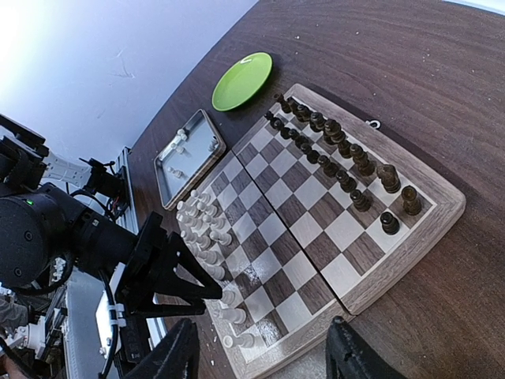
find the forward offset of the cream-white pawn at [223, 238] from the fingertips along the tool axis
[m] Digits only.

0.213

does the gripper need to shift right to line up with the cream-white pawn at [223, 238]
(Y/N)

N.

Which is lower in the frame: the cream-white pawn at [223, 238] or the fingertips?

The fingertips.

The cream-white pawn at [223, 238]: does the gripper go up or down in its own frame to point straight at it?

down

